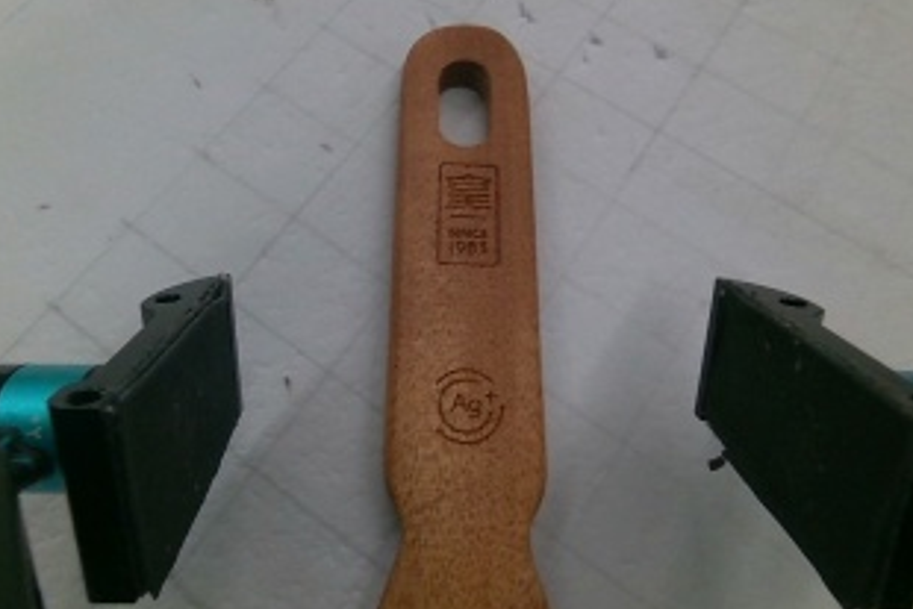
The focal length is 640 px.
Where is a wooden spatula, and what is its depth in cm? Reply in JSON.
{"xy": [463, 445], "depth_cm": 9.9}
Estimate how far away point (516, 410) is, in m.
0.10
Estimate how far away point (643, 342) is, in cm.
11.5
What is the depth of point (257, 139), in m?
0.13
